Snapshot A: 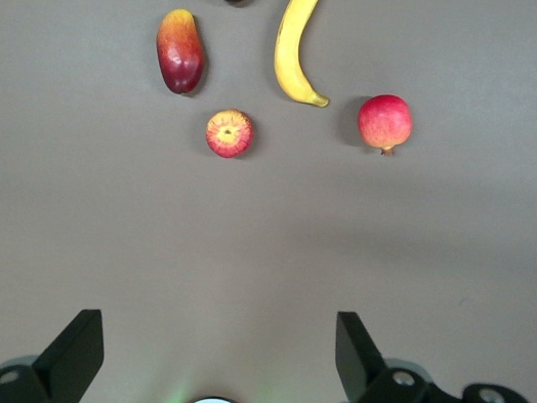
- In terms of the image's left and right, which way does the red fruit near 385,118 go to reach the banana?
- left
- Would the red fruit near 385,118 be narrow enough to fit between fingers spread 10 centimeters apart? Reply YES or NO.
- YES
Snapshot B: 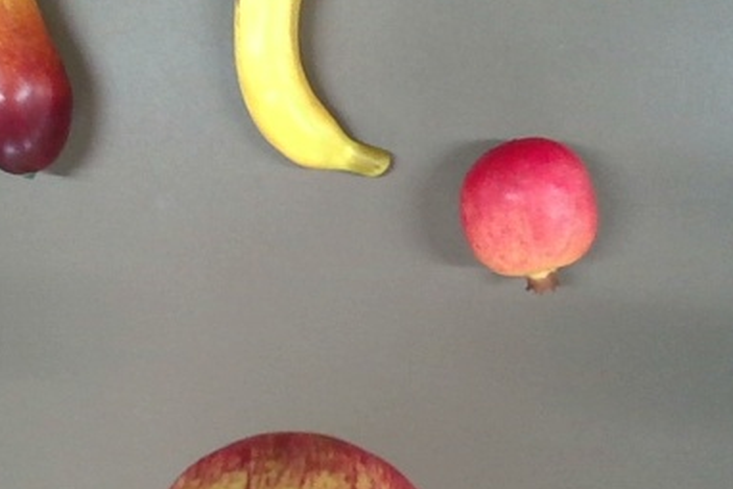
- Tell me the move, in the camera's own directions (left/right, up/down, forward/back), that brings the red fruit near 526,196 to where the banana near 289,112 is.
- 12.7 centimeters left; 5.6 centimeters up; 3.7 centimeters forward
